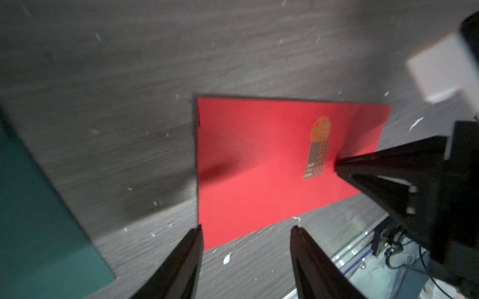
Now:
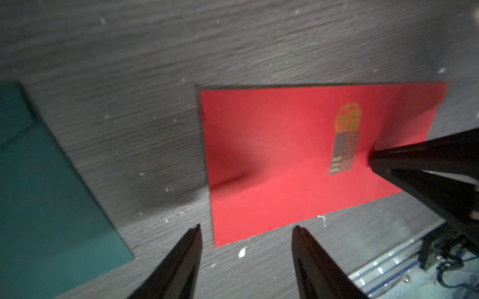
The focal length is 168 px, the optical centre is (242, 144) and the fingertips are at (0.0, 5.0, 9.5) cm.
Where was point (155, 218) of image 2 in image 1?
[142, 233]
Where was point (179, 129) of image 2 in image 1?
[171, 143]
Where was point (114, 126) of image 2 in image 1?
[102, 142]
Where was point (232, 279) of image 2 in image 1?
[216, 286]
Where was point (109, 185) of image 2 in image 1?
[92, 203]
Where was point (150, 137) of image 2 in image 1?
[140, 152]
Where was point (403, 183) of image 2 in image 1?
[360, 185]
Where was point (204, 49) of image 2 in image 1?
[199, 69]
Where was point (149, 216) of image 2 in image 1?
[135, 232]
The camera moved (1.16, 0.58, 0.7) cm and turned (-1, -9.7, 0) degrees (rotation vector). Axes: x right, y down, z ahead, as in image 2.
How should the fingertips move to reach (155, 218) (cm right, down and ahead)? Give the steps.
In image 1: (142, 233)
Lens distortion: small
With the camera's turn undone = (142, 233) rotated by (1, 9.7, 0) degrees = (178, 222)
Parallax in x = 178 − 155 = 23 px
Pixels from centre = 178 − 242 = -64 px
Depth = (focal length × move right − pixels from centre × move ahead) / parallax = (168 × 1.16 − (-64) × 0.7) / 23 = (194.88 − (-44.8)) / 23 = 239.68 / 23 = 10.4 cm
Right of the camera ≈ -5.4 cm
Down from the camera ≈ 4.3 cm
Offset = (right, down, depth) − fingertips = (-5.4, 4.3, 10.4) − (0.0, 5.0, 9.5) = (-5.4, -0.7, 0.9) cm
Between the fingers? no
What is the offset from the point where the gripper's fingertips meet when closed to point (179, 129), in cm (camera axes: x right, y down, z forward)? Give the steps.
In image 1: (171, 143)
Lens distortion: small
With the camera's turn undone = (171, 143) rotated by (1, 9.7, 0) degrees = (203, 140)
Parallax in x = 203 − 179 = 24 px
Pixels from centre = 203 − 242 = -39 px
Depth = (focal length × move right − pixels from centre × move ahead) / parallax = (168 × 1.16 − (-39) × 0.7) / 24 = (194.88 − (-27.3)) / 24 = 222.18 / 24 = 9.3 cm
Right of the camera = (x − centre x) × depth / focal length = (179 − 242) × 9.3 / 168 = -3.5 cm
Down from the camera = (y − centre y) × depth / focal length = (129 − 144) × 9.3 / 168 = -0.8 cm
Offset = (right, down, depth) − fingertips = (-3.5, -0.8, 9.3) − (0.0, 5.0, 9.5) = (-3.5, -5.8, -0.2) cm
Between the fingers? no
